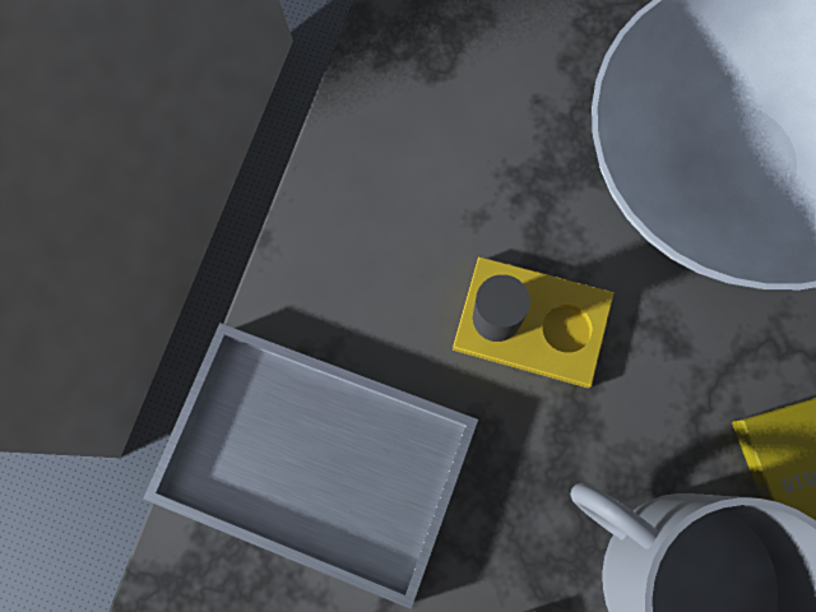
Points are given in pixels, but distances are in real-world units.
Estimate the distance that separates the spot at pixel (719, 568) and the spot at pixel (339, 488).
roughly 8.0 in
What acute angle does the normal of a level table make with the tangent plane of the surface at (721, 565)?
roughly 90 degrees
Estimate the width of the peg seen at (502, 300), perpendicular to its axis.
roughly 1.1 in
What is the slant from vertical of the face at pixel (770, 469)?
roughly 88 degrees
